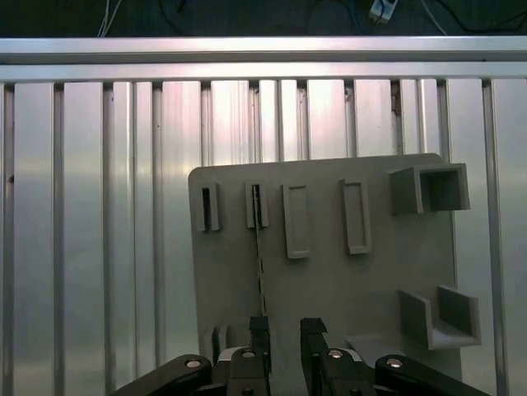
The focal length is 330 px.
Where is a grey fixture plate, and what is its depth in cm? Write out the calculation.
Location: (344, 274)
Endpoints: (196, 284), (454, 268)
Apparent size = sqrt((454 - 196)^2 + (284 - 268)^2) = 258 px
Real size ≈ 20.6 cm
Distance from the camera = focal length * real size / apparent size = 330 * 20.6 / 258 = 26.3 cm
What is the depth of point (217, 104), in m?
0.27
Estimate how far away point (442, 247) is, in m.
0.26
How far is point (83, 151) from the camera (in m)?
0.26
